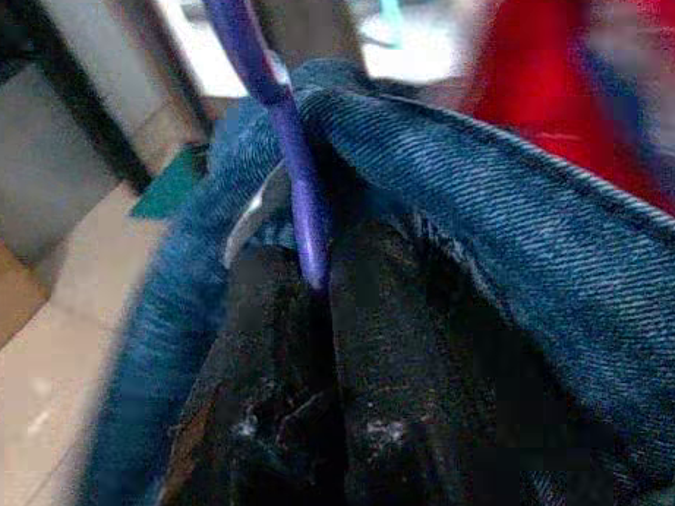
[request] Is the camera more than 10 cm away from the spot at pixel 223,356?
[1] Yes [2] No
[reply] [2]
[request] Estimate how far the spot at pixel 644,478 lies from the spot at pixel 223,356 in the physical scene.
[1] 5.8 cm [2] 8.7 cm [3] 3.8 cm [4] 2.6 cm
[reply] [1]
[request] How far back from the lens is the spot at pixel 428,167?
[1] 8.8 cm [2] 5.2 cm [3] 15.0 cm [4] 3.0 cm
[reply] [1]
[request] How far back from the lens is the spot at pixel 552,266?
[1] 8.2 cm [2] 27.4 cm [3] 15.0 cm
[reply] [1]
[request] Compute the depth of the spot at pixel 416,253 in camera coordinates.
[1] 9.1 cm [2] 16.2 cm [3] 5.1 cm [4] 2.9 cm
[reply] [1]
[request] Can you measure the spot at pixel 227,325 to the spot at pixel 416,253?
[1] 3.1 cm [2] 5.9 cm
[reply] [1]
